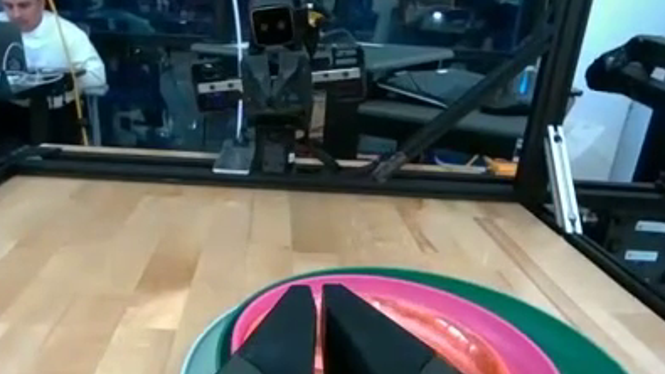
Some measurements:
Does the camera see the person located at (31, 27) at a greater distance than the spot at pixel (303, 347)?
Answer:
Yes
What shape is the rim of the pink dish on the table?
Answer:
The rim of the pink dish is rounded.
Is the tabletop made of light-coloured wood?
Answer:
Yes, it is.
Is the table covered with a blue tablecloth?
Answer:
No, the tabletop is bare with no tablecloth on it.
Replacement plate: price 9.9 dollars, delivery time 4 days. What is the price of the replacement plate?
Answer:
9.9 dollars
